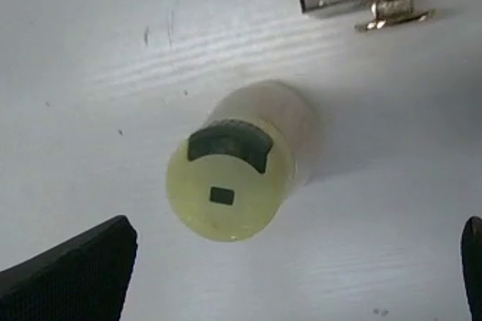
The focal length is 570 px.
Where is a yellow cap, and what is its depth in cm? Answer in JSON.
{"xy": [233, 171], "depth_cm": 21.7}
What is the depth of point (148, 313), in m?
0.354
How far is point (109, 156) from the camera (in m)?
0.333
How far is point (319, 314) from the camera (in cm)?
34.5
